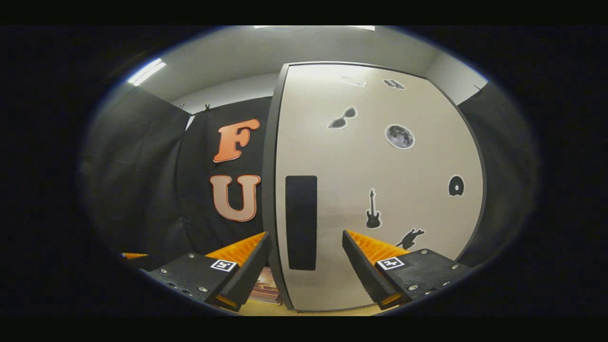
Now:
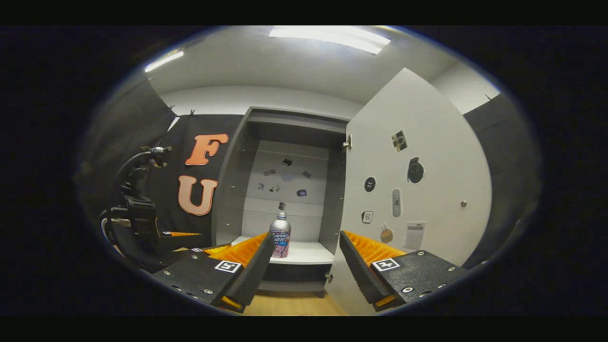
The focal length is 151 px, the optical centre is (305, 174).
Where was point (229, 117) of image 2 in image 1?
[254, 102]
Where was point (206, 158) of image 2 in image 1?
[238, 150]
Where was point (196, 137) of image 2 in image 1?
[220, 130]
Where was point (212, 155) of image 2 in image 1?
[244, 145]
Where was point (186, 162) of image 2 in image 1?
[214, 159]
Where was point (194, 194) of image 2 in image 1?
[232, 196]
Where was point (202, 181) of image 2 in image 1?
[239, 179]
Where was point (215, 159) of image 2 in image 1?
[250, 149]
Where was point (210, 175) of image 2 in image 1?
[247, 169]
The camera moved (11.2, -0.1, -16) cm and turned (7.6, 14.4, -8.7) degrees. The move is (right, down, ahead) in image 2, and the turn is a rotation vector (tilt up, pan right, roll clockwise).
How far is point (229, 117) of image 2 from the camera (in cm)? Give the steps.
In image 1: (254, 102)
Lens distortion: too large to triangulate
Depth ≈ 100.8 cm
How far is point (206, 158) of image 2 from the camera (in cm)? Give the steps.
In image 1: (238, 150)
Lens distortion: too large to triangulate
Depth ≈ 87.5 cm
